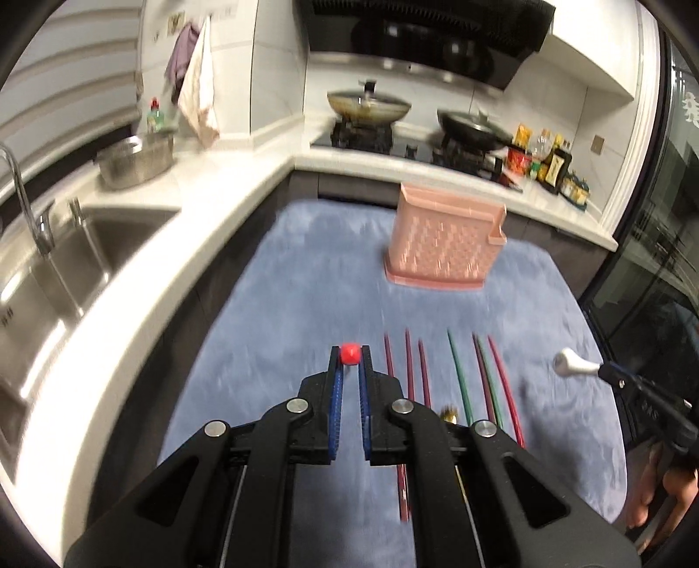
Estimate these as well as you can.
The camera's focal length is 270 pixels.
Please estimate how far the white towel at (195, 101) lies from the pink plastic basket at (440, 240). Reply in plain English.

A straight line from the white towel at (195, 101) to the pink plastic basket at (440, 240) would be 750mm long.

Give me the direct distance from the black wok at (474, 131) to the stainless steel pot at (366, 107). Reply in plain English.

The actual distance between the black wok at (474, 131) and the stainless steel pot at (366, 107) is close to 386mm.

